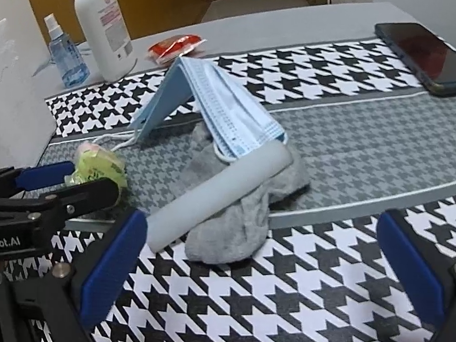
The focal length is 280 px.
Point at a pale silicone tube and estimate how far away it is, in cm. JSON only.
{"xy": [261, 164], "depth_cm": 17.5}
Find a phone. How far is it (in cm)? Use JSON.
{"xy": [440, 68], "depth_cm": 24.5}
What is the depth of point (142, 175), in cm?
21.0
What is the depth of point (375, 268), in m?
0.130
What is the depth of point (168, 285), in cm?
13.9
